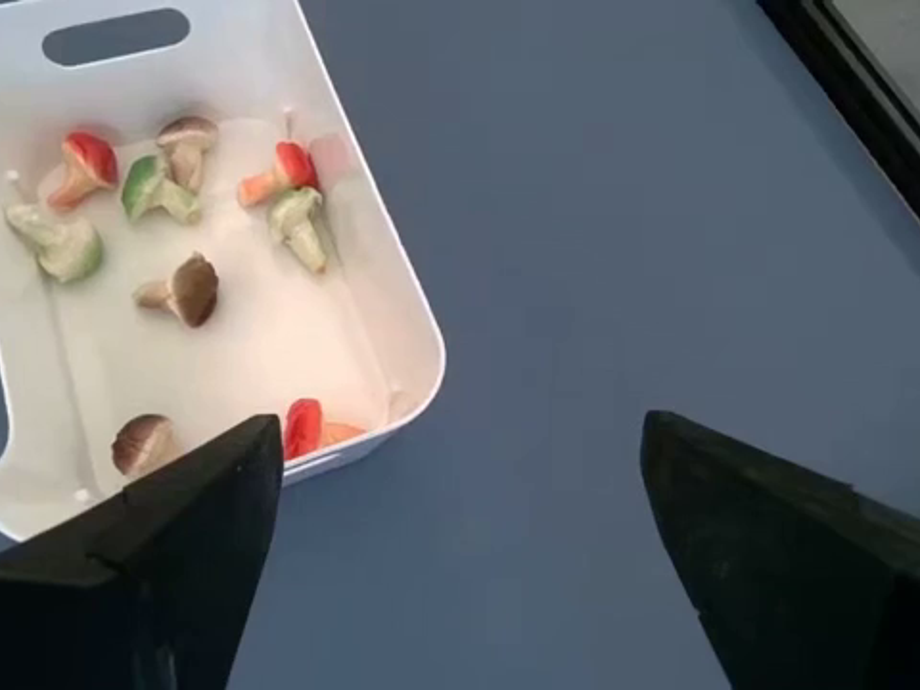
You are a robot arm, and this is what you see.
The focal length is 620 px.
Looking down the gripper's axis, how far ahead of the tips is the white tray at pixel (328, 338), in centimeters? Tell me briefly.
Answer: 16.1 centimeters.
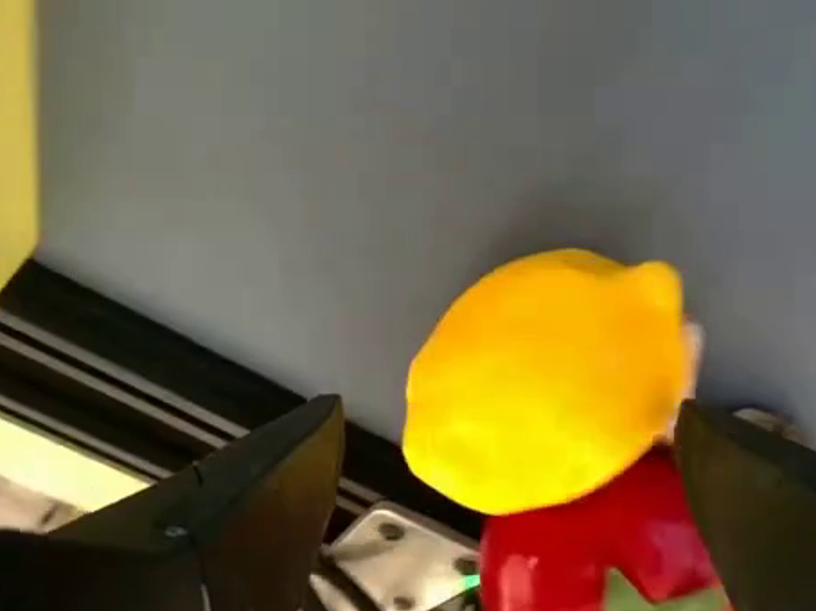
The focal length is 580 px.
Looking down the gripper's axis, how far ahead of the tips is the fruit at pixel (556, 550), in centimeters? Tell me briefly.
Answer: 1.4 centimeters.
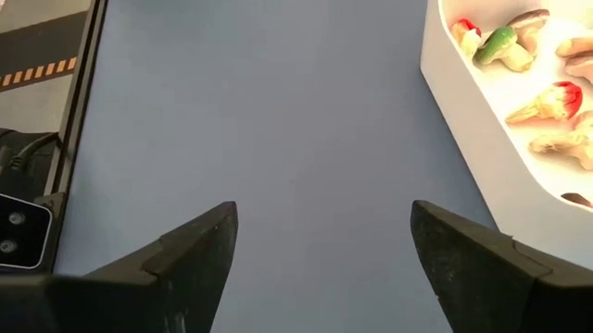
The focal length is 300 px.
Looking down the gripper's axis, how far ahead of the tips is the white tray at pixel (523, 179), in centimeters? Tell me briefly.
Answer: 2.8 centimeters.
